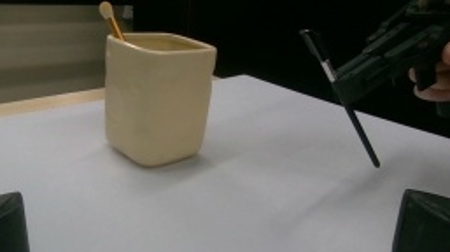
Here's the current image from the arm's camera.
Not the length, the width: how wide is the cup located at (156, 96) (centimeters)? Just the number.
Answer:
9.8
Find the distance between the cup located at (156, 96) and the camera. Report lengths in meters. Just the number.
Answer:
0.325
